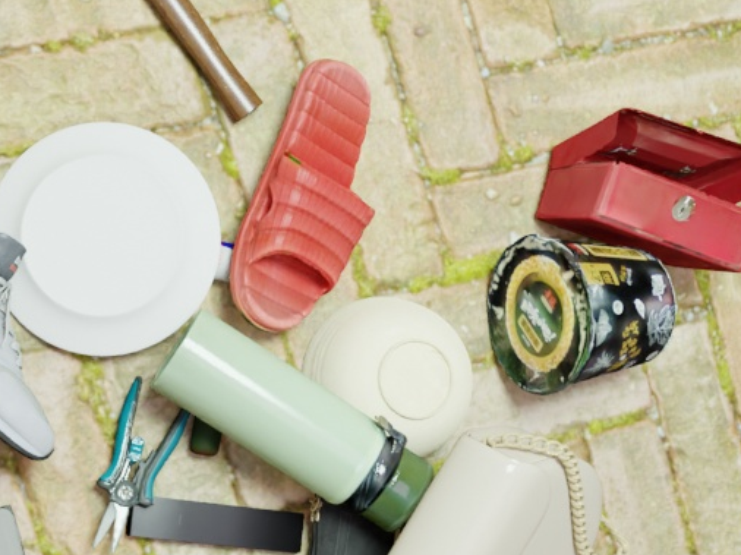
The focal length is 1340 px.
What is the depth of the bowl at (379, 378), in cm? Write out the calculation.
Edge pixels: (323, 321), (463, 422)
True size parallel to the image plane ~ 14.6 cm
Apparent size = sqrt((463 - 323)**2 + (422 - 321)**2) = 173 px
Distance from the camera = focal length * true size / apparent size = 1340 * 14.6 / 173 = 113.1 cm
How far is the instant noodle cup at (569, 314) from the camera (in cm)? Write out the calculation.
Edge pixels: (487, 314), (676, 314)
True size parallel to the image plane ~ 16.3 cm
Apparent size = 676 - 487 = 189 px
Distance from the camera = focal length * true size / apparent size = 1340 * 16.3 / 189 = 115.6 cm
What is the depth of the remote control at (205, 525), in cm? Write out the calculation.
Edge pixels: (129, 516), (302, 534)
True size parallel to the image plane ~ 14.5 cm
Apparent size = sqrt((302 - 129)**2 + (534 - 516)**2) = 174 px
Distance from the camera = focal length * true size / apparent size = 1340 * 14.5 / 174 = 111.7 cm
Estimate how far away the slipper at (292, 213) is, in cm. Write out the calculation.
Edge pixels: (359, 72), (259, 328)
True size parallel to the image plane ~ 22.8 cm
Apparent size = sqrt((359 - 259)**2 + (328 - 72)**2) = 275 px
Distance from the camera = focal length * true size / apparent size = 1340 * 22.8 / 275 = 111.1 cm
